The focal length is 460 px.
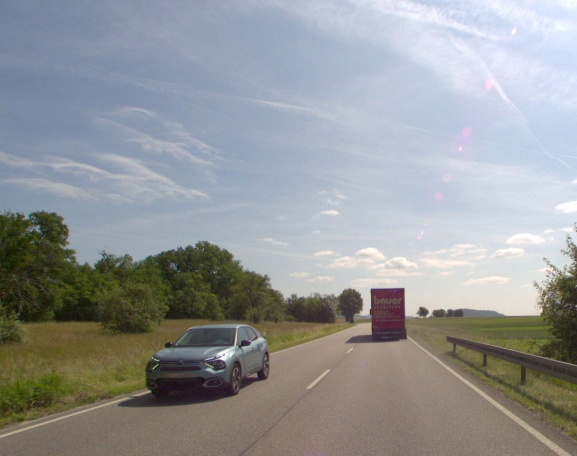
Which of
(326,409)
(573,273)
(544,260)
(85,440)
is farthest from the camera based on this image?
(544,260)

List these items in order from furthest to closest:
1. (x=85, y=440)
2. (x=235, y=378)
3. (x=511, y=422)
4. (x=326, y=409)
1. (x=235, y=378)
2. (x=326, y=409)
3. (x=85, y=440)
4. (x=511, y=422)

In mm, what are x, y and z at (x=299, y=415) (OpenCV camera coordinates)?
(189, 3053, 7407)

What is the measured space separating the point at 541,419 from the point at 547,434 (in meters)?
0.93

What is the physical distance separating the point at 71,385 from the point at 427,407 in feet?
24.5

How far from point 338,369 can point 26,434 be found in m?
8.73

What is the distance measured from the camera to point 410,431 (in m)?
5.73

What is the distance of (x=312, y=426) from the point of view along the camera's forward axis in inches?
253

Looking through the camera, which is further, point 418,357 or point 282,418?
point 418,357

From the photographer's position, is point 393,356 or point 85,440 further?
point 393,356

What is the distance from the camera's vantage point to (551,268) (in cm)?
1367

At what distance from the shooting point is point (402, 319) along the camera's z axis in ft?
106

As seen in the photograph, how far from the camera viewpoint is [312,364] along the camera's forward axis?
1633 centimetres

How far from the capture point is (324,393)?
9463 millimetres

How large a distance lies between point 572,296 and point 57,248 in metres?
80.4

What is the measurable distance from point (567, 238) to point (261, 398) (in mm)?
10893

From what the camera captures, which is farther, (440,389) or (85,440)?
(440,389)

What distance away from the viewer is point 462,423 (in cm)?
615

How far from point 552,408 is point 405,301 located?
26.2 m

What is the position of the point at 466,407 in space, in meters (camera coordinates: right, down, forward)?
(3.06, 2.99, 7.16)

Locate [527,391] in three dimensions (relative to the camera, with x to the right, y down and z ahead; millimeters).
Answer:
(4771, 3155, 8130)

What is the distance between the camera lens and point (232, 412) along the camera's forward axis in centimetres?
794

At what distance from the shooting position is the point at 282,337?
37.9 m
